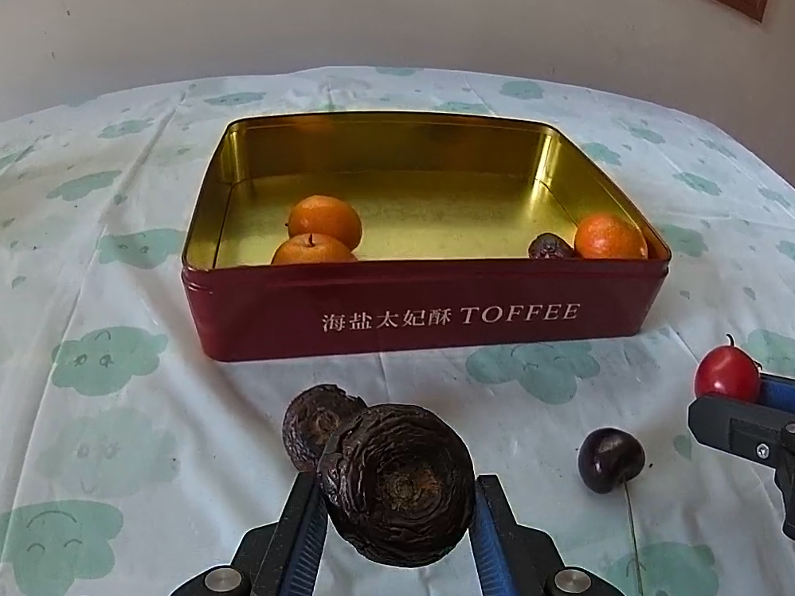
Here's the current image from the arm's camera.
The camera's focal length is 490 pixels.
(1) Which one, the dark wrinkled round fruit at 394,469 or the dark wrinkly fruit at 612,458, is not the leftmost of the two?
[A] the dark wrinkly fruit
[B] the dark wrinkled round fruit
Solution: [A] the dark wrinkly fruit
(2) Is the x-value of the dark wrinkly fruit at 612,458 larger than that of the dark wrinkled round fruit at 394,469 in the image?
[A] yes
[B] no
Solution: [A] yes
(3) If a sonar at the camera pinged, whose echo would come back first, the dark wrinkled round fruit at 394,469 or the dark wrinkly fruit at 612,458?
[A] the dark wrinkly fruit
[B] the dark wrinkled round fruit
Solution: [B] the dark wrinkled round fruit
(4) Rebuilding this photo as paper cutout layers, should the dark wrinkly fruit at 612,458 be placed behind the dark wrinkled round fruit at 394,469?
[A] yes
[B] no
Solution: [A] yes
